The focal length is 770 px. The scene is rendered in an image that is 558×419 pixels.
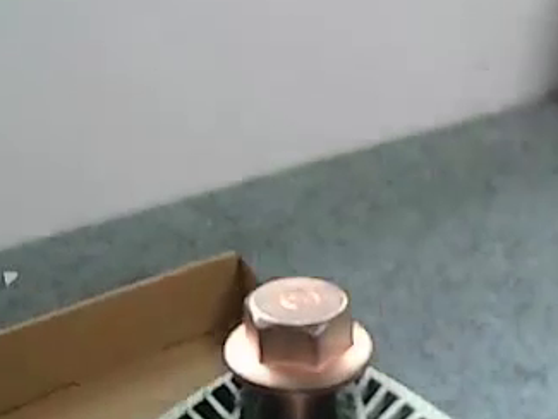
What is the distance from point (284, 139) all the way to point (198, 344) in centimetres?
19.6

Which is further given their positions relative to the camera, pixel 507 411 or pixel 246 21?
pixel 246 21

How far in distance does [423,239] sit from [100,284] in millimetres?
216

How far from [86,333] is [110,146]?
158 mm

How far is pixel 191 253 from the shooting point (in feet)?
1.708

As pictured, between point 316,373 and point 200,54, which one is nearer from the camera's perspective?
point 316,373

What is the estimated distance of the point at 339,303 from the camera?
0.344 ft

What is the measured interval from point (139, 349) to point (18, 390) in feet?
0.215

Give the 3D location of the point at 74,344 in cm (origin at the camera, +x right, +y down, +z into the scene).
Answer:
(-10.7, 7.1, 41.1)

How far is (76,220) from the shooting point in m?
0.545

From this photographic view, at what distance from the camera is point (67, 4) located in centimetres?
46.7

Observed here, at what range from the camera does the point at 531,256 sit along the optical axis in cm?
51.1

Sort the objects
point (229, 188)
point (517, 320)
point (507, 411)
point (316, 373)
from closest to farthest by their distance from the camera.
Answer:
1. point (316, 373)
2. point (507, 411)
3. point (517, 320)
4. point (229, 188)

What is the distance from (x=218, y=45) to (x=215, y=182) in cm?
10.5

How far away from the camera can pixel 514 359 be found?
1.431ft

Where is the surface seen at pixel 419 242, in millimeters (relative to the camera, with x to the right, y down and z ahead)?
(96, 23, 525)

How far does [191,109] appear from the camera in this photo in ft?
1.766

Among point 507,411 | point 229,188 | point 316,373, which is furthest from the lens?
point 229,188

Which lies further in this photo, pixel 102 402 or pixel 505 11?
pixel 505 11

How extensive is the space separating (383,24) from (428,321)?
229 millimetres

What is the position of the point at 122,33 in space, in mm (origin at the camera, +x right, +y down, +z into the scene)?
(-95, -107, 490)

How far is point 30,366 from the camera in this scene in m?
0.404

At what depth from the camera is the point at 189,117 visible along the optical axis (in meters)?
0.541
